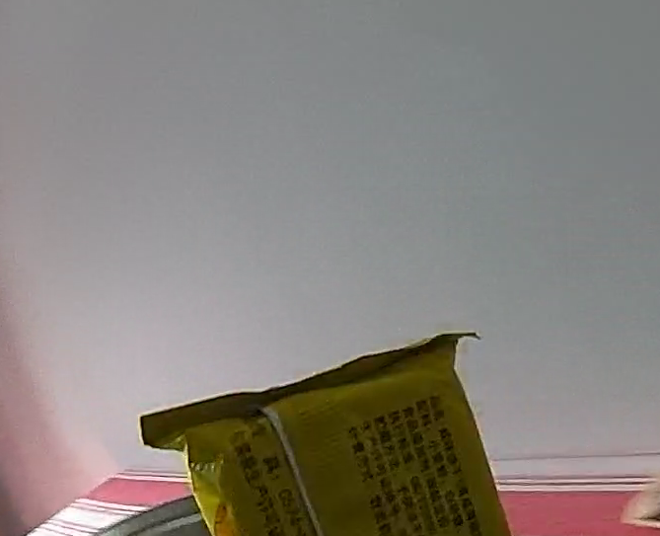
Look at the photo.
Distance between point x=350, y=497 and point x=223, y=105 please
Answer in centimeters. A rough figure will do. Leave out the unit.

39

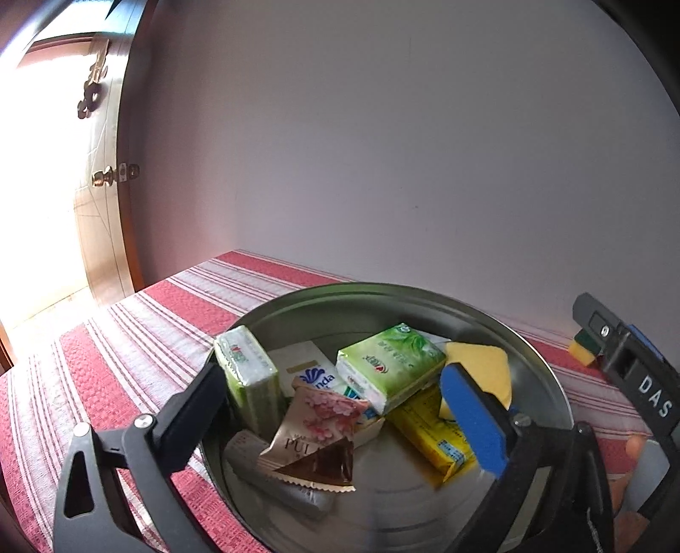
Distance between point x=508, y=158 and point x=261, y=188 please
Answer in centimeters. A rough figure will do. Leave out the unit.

45

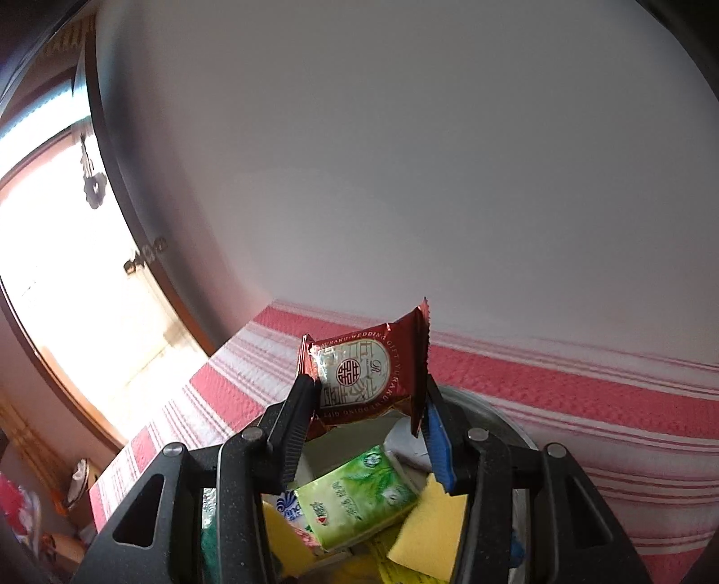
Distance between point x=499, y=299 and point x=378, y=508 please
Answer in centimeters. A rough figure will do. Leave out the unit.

25

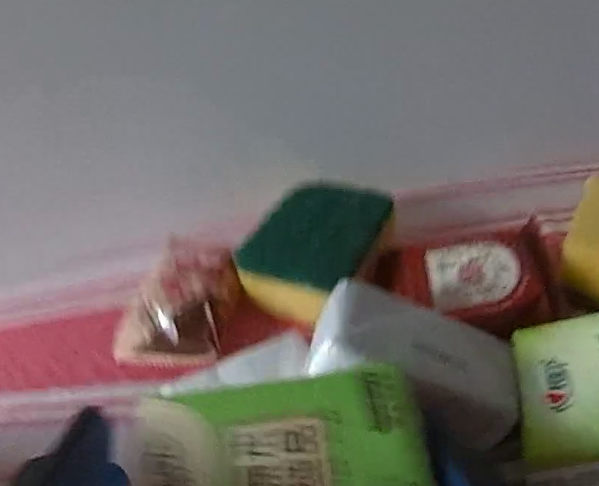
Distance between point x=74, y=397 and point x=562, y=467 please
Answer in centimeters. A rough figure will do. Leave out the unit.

19

